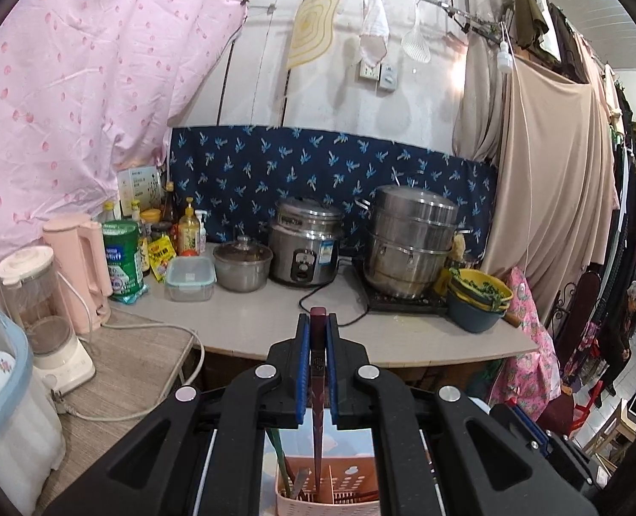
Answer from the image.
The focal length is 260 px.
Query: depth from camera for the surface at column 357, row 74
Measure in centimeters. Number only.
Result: 93.9
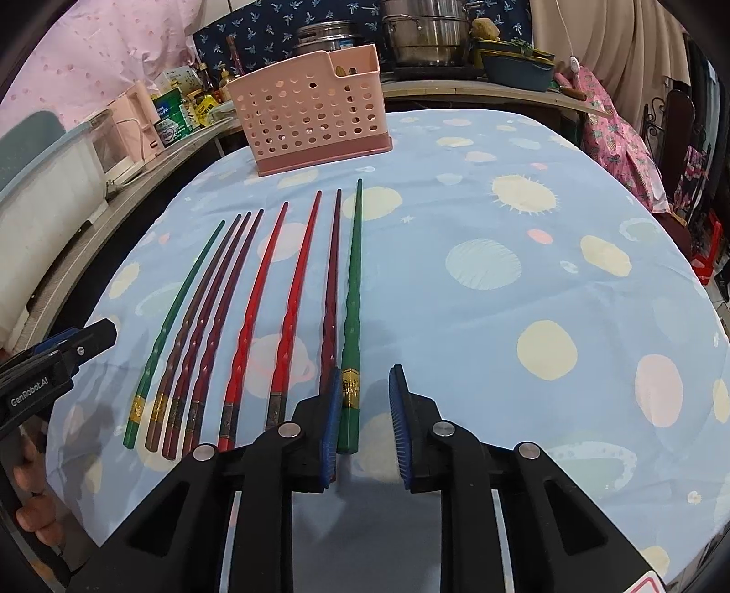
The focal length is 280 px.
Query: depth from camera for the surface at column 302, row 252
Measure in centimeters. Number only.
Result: 20.5
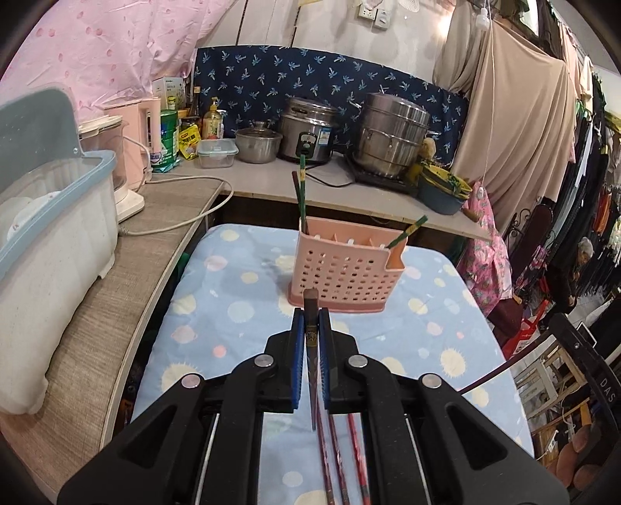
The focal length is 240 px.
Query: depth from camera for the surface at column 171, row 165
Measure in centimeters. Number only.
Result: 67.2
